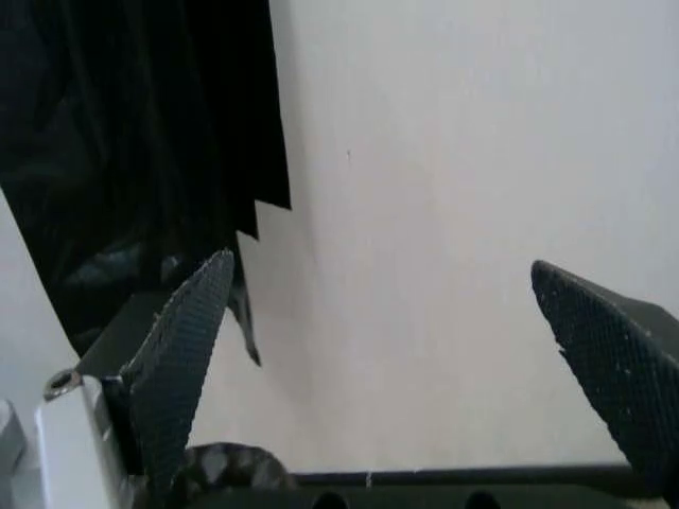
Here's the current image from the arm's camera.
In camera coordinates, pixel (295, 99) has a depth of 38.9 centimetres.
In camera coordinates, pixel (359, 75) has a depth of 37.4 centimetres.
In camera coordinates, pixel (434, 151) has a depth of 39.3 centimetres.
